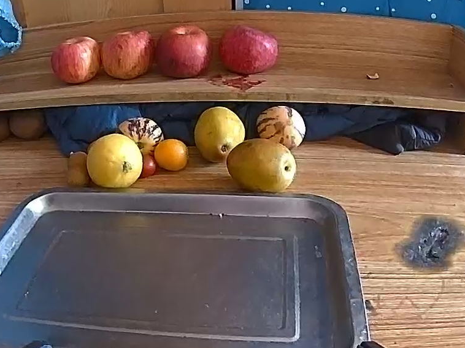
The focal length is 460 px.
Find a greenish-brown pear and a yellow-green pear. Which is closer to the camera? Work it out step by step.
Greenish-brown pear: pixel (261, 165), depth ~ 40.2 cm
Yellow-green pear: pixel (219, 133), depth ~ 45.4 cm
Depths: 40.2 < 45.4
Closer to the camera: greenish-brown pear
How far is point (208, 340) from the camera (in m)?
0.30
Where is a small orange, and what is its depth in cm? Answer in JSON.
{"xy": [170, 154], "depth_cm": 46.5}
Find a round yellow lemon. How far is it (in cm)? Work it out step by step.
Position in the image: (115, 160)
Edges: (114, 133), (114, 189)
Size in the image = 189 - 133 = 56 px
Actual size ~ 5.5 cm
Distance from the camera = focal length * actual size / size in the image = 460 * 5.5 / 56 = 45.2 cm
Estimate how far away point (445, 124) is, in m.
0.48
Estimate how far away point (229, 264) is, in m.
0.36
